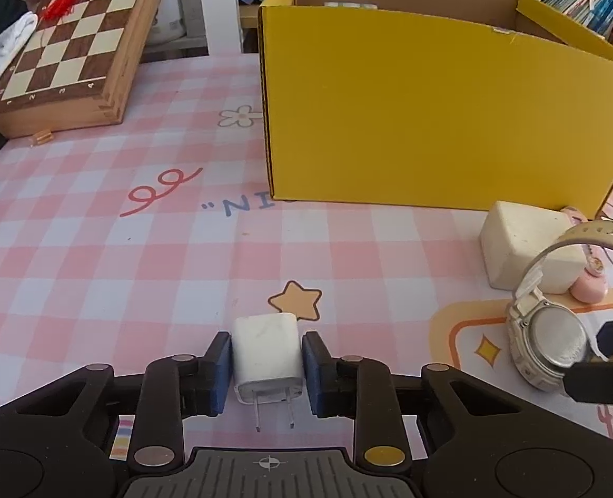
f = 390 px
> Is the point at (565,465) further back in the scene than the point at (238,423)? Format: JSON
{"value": false}
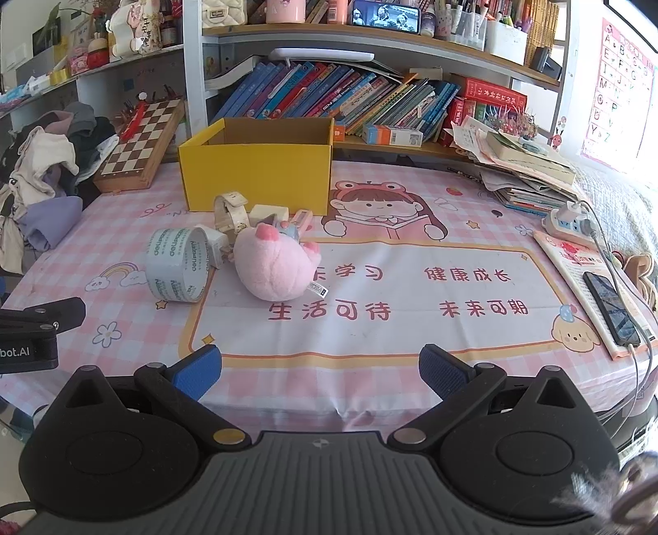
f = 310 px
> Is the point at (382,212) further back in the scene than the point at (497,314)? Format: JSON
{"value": true}
